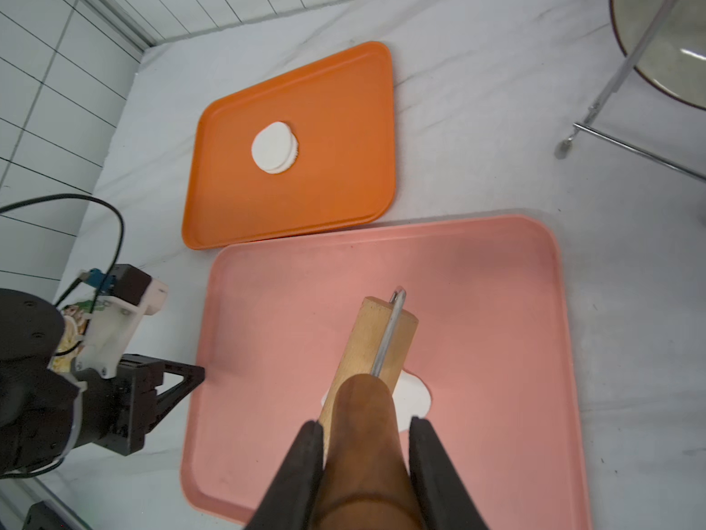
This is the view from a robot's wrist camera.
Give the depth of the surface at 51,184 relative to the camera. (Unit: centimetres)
55.9 centimeters
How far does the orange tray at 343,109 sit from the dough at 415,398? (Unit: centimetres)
32.5 centimeters
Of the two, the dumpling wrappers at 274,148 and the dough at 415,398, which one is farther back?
the dumpling wrappers
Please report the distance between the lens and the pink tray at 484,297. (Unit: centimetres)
26.5 centimeters
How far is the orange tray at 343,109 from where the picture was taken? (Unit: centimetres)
38.6 centimeters
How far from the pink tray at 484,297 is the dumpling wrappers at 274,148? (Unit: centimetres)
31.1 centimeters
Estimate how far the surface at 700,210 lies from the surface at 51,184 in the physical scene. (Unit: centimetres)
87.1 centimeters
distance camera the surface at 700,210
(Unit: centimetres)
21.8 centimeters
